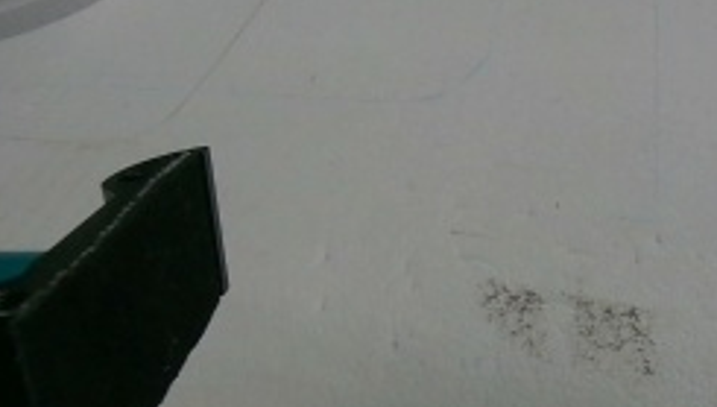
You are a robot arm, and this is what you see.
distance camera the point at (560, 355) ~176 millimetres
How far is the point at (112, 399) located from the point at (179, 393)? ~134 millimetres
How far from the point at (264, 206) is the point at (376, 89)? ~72 millimetres
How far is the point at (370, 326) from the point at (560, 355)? ~57 millimetres
